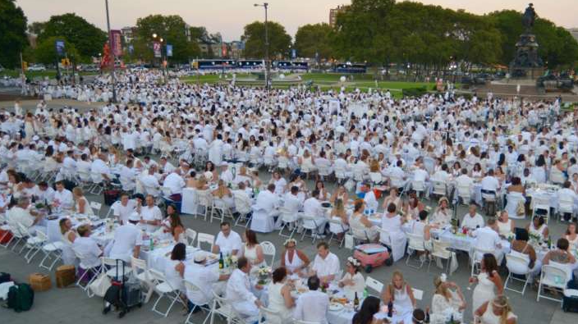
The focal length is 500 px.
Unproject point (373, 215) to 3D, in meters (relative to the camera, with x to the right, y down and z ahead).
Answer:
(2.00, 1.26, 11.50)

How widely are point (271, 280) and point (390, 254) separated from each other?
328 cm

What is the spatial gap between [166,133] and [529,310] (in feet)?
55.8

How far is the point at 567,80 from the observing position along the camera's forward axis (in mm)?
50659

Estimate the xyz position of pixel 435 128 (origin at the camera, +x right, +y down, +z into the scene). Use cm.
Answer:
(828, -193, 2719)

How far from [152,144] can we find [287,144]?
285 inches

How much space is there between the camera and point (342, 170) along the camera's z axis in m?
16.3

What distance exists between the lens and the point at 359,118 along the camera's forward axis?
28172 millimetres

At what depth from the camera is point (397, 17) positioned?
7512 centimetres

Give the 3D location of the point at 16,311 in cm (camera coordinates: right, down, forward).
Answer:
(-460, 260, 926)

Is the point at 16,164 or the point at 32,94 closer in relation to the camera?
the point at 16,164

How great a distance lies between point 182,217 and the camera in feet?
47.9

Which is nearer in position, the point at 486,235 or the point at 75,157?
the point at 486,235

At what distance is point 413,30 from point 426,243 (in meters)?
71.9

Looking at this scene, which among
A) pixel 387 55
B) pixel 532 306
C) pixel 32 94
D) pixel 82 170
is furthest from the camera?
pixel 387 55

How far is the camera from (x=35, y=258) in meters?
11.7

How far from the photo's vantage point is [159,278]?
8.66 metres

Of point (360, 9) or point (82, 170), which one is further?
point (360, 9)

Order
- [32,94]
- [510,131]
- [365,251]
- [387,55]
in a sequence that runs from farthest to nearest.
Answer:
[387,55], [32,94], [510,131], [365,251]

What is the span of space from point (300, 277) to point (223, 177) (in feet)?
22.8

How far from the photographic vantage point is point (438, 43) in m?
75.0

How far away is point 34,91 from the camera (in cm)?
5660

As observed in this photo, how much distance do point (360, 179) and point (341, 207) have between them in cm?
474
